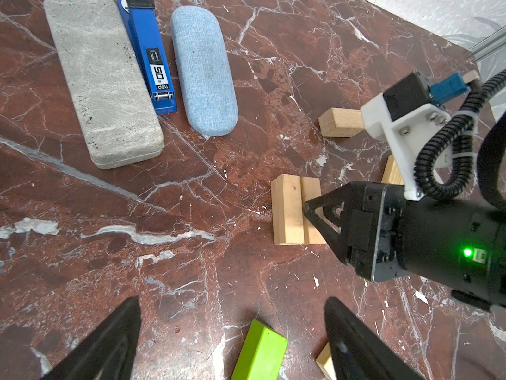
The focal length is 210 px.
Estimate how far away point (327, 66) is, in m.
0.371
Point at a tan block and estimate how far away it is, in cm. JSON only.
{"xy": [340, 122], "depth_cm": 30.7}
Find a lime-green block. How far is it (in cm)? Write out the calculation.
Position in the image: (264, 349)
Endpoints: (242, 349), (281, 363)
Apparent span = √((281 − 242)² + (363 − 349)²) = 41 px
Physical span ≈ 3.9 cm
Depth = focal length × physical span ÷ apparent span = 210 × 3.9 ÷ 41 = 20.0 cm
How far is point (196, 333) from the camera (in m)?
0.212
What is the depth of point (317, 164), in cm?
31.3
